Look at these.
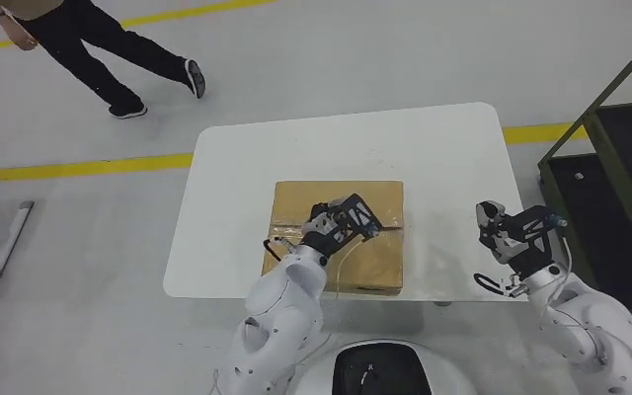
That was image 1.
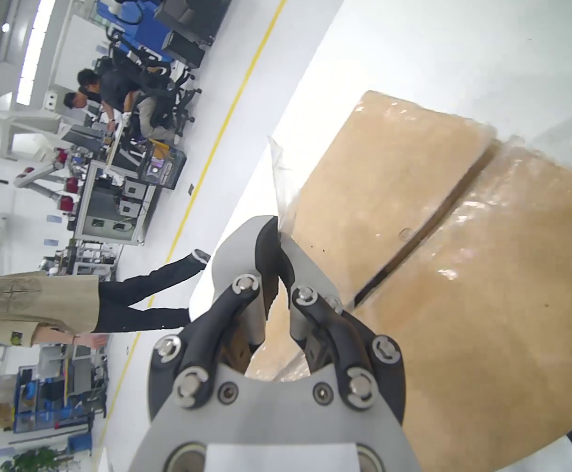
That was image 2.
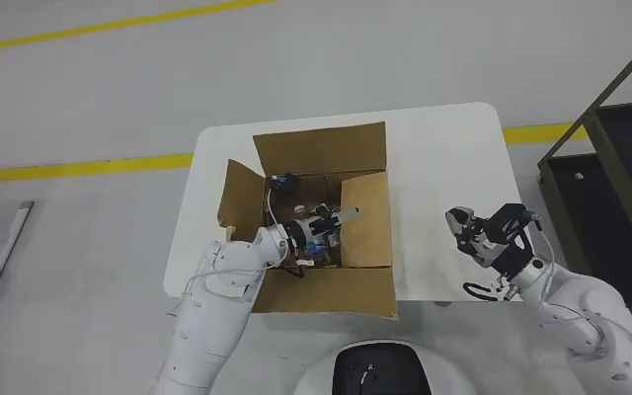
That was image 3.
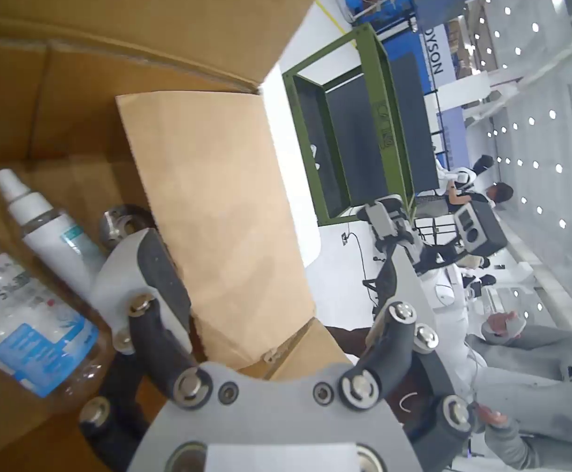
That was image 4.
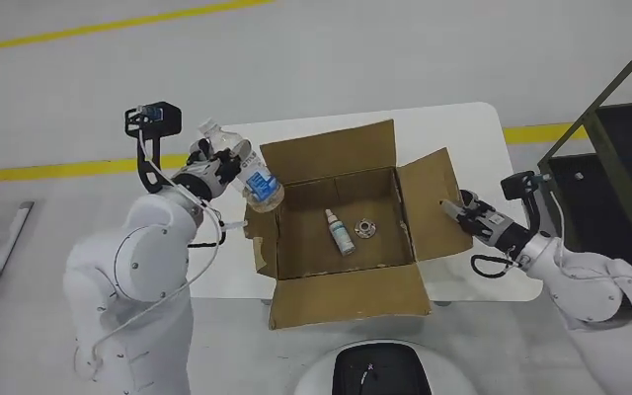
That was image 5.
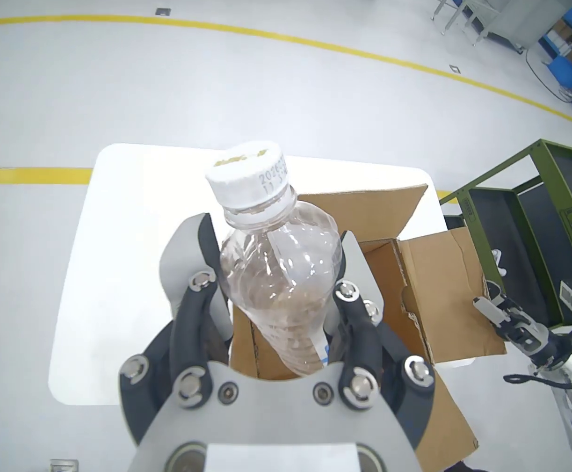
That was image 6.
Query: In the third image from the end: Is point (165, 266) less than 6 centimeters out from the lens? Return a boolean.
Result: false
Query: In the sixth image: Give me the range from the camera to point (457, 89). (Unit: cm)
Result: 216.1
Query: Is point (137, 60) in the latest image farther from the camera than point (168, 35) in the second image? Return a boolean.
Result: false
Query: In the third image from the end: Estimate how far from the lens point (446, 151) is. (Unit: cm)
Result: 503.5
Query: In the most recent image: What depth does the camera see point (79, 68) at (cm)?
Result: 128.6
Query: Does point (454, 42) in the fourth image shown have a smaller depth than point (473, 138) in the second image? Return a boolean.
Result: false
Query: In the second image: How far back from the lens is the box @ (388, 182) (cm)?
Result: 17.3
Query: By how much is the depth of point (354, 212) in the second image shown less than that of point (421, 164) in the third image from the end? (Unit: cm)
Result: 101.3
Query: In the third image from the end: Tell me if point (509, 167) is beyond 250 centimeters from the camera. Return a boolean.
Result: true
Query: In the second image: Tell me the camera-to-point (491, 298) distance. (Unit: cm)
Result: 12.3
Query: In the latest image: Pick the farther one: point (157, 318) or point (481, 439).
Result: point (481, 439)
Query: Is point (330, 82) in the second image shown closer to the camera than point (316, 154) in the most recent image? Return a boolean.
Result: true
